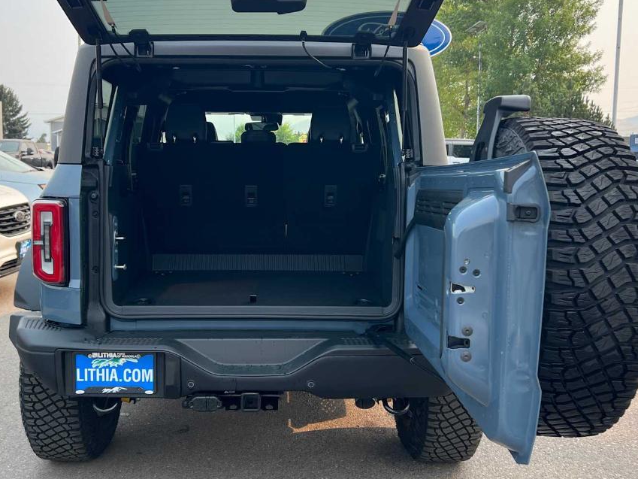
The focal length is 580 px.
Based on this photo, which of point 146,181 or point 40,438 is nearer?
point 40,438

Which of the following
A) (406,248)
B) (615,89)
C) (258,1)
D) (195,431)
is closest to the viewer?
(258,1)

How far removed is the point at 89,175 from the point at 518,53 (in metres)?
33.2

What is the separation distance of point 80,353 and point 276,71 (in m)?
2.00

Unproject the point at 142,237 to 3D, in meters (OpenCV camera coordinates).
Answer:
(-1.09, -0.01, 3.51)

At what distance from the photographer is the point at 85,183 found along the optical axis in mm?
2474

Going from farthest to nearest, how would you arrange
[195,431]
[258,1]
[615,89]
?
1. [615,89]
2. [195,431]
3. [258,1]

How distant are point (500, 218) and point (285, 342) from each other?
112cm

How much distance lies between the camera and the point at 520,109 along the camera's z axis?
238 cm

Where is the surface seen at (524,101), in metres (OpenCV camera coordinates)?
(0.85, -0.57, 2.40)

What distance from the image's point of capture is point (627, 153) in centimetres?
196

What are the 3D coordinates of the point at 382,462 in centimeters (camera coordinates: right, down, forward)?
(32, 112, 294)

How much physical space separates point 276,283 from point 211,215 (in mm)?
789

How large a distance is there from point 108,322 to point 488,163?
1748mm

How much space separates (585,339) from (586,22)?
3501cm

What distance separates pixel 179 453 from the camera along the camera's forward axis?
2.99 meters

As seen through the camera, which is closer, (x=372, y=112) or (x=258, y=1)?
(x=258, y=1)

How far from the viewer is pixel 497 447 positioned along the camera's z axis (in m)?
3.22

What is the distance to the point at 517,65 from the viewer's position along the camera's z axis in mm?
31088

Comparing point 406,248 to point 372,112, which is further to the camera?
point 372,112

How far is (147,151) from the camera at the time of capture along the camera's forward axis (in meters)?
3.59

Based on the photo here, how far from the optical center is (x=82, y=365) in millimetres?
2303

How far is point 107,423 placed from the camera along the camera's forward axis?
118 inches
